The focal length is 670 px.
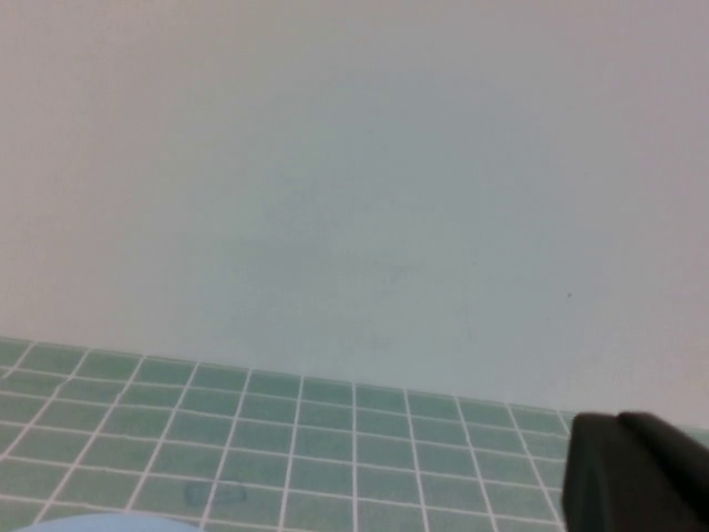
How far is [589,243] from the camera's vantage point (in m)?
0.570

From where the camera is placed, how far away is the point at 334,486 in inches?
18.78

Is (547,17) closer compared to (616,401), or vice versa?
(547,17)

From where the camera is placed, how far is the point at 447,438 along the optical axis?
561 mm

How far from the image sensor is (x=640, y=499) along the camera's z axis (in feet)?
0.275

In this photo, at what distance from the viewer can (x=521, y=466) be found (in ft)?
1.768

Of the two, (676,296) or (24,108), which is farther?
(676,296)

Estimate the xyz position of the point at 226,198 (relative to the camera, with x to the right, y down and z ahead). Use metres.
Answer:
(-0.099, -0.063, 0.554)

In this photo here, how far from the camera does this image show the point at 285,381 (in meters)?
0.606

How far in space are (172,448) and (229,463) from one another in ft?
0.146

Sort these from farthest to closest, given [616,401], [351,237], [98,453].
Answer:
[616,401], [351,237], [98,453]

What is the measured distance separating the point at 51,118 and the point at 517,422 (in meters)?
0.468

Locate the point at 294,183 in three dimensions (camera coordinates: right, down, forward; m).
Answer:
(-0.043, -0.076, 0.549)

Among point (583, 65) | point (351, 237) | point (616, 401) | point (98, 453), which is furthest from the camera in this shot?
point (616, 401)

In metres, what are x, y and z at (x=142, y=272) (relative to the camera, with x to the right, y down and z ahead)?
(-0.176, -0.003, 0.580)

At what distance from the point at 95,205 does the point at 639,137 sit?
443mm

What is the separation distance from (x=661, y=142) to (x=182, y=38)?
38.2 cm

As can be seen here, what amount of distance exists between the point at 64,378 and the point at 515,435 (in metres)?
0.384

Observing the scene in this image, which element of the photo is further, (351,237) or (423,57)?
(351,237)

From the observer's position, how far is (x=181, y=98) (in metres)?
0.522

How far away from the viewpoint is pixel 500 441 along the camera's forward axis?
22.35 inches

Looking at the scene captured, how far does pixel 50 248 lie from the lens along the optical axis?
1.876ft

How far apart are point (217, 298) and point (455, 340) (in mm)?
217
